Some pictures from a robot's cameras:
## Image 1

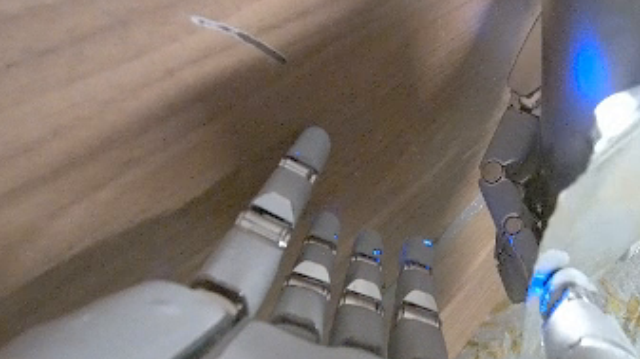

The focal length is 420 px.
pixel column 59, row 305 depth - 14.2 centimetres
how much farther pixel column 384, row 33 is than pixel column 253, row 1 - 4.9 centimetres
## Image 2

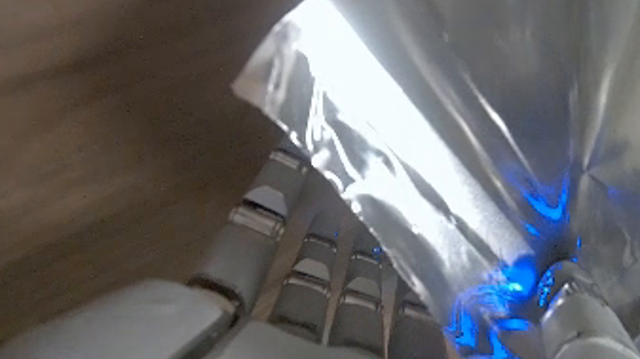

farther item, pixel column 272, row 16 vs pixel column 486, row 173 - pixel column 272, row 16
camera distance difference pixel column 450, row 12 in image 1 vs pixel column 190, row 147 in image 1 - 7.7 centimetres
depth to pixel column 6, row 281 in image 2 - 14.4 centimetres
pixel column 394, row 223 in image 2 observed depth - 10.1 centimetres
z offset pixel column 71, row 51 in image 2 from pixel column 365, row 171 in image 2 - 3.0 centimetres
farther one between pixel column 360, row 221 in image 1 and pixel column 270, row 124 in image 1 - pixel column 360, row 221 in image 1
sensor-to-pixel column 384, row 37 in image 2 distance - 10.8 centimetres
